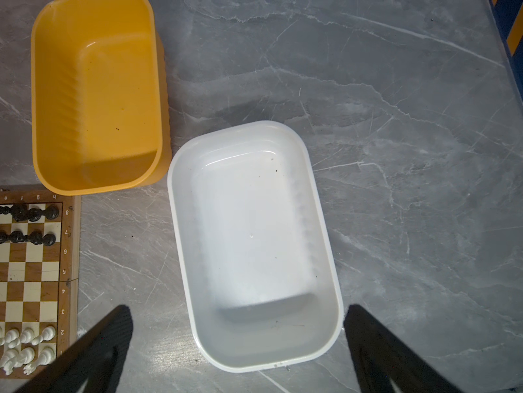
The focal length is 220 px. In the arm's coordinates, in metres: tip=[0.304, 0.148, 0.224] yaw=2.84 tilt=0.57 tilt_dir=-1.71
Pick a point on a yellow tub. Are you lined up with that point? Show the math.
Yellow tub: pixel (99, 105)
Where the gripper would land: (250, 244)
Gap right in the picture ≈ -0.230 m
Gap up in the picture ≈ 0.193 m
Picture right, in the arm's axes = (cos(yaw), sin(yaw)) = (cos(2.84), sin(2.84)) = (-0.955, 0.297)
Picture up, in the arm's axes = (-sin(yaw), cos(yaw)) = (-0.297, -0.955)
Move = gap right · picture right + gap up · picture up = -0.230 · (-0.955, 0.297) + 0.193 · (-0.297, -0.955) = (0.162, -0.253) m
New position = tip + move = (0.304, 0.148) + (0.162, -0.253) = (0.466, -0.105) m
Distance to move = √(0.162² + (-0.253)²) = 0.300 m
Lined up (within 0.02 m)? 0.300 ≥ 0.02, so no
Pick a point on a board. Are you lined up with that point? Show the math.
Board: pixel (8, 285)
Where the gripper would land: (250, 244)
Gap right in the picture ≈ -0.341 m
Gap up in the picture ≈ -0.056 m
Picture right, in the arm's axes = (cos(yaw), sin(yaw)) = (cos(2.84), sin(2.84)) = (-0.955, 0.297)
Picture up, in the arm's axes = (-sin(yaw), cos(yaw)) = (-0.297, -0.955)
Move = gap right · picture right + gap up · picture up = -0.341 · (-0.955, 0.297) + (-0.056) · (-0.297, -0.955) = (0.342, -0.048) m
New position = tip + move = (0.304, 0.148) + (0.342, -0.048) = (0.646, 0.100) m
Distance to move = √(0.342² + (-0.048)²) = 0.345 m
Lined up (within 0.02 m)? 0.345 ≥ 0.02, so no
